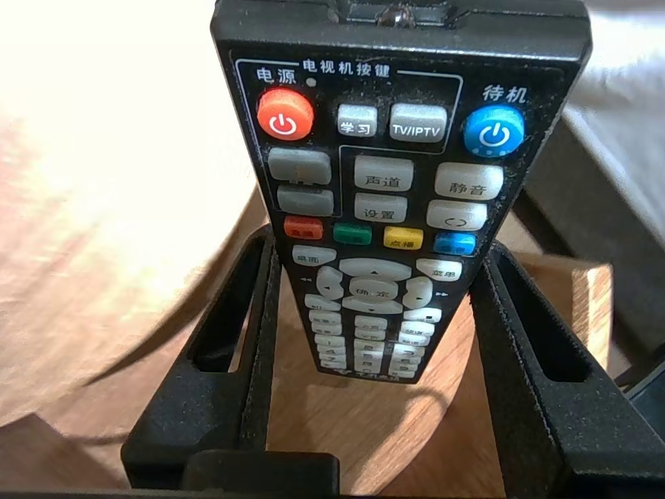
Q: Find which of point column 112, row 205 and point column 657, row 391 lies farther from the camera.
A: Point column 657, row 391 is the farther one.
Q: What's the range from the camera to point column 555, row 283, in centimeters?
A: I'd estimate 21.9 centimeters.
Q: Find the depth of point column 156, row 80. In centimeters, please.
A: 19.1 centimeters.
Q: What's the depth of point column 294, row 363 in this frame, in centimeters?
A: 29.7 centimeters.
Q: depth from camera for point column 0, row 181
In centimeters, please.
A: Approximately 18.2 centimeters.
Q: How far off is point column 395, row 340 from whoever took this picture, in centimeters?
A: It's about 15.4 centimeters away.
